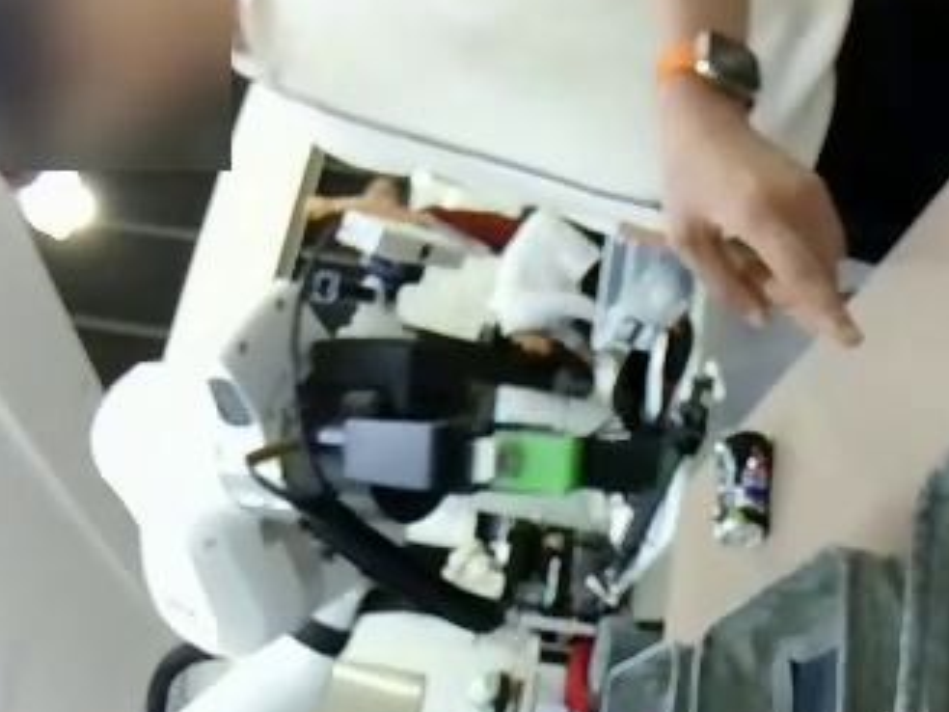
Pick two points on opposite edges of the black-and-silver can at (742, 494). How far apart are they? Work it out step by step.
Physical span ≈ 11.6 cm
Endpoints: (742, 432), (742, 545)
Span in the image = 545 − 432 = 113 px
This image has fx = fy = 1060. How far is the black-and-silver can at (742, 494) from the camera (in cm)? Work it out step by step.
Depth = focal length × physical span / span in the image = 1060 × 11.6 / 113 = 108.8 cm
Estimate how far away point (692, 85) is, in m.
0.56
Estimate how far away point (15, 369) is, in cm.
321.8
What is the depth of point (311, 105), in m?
0.84
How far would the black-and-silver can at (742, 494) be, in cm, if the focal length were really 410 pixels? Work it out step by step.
Depth = focal length × physical span / span in the image = 410 × 11.6 / 113 = 42.1 cm
